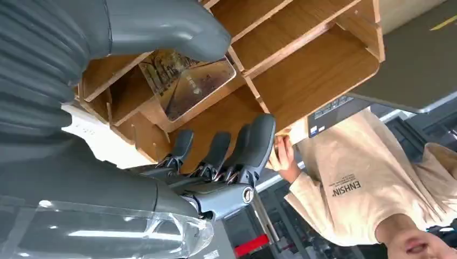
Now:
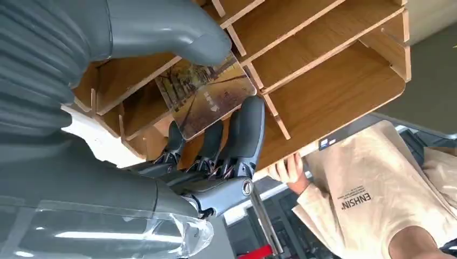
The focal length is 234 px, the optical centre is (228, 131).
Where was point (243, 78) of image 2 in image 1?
[223, 61]
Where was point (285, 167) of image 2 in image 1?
[276, 154]
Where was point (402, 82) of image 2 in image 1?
[377, 62]
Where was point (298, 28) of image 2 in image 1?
[273, 11]
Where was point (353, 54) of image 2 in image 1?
[331, 38]
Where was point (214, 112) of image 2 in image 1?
[197, 95]
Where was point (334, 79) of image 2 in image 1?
[313, 62]
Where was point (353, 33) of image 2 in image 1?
[327, 14]
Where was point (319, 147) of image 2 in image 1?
[309, 134]
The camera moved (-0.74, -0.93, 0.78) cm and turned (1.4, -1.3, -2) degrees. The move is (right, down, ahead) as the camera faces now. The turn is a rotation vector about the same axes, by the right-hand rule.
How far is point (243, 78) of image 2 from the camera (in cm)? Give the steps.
Match in image 1: (223, 61)
Lens distortion: small
Without the rotation = (223, 61) rotated by (-1.4, 1.3, 2) degrees = (231, 67)
Parallax in x = 231 - 243 = -12 px
Pixels from centre = 231 - 228 = 3 px
Depth = (focal length * move right - pixels from centre * move ahead) / parallax = (234 * (-0.74) - 3 * 0.78) / (-12) = (-173.16 - 2.34) / (-12) = -175.5 / (-12) = 14.6 cm
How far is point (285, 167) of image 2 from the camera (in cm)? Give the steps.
Match in image 1: (276, 154)
Lens distortion: small
Without the rotation = (276, 154) rotated by (-1.4, 1.3, 2) degrees = (281, 162)
Parallax in y = 162 - 167 = -5 px, too small to triangulate
Estimated depth ≈ 52.4 cm
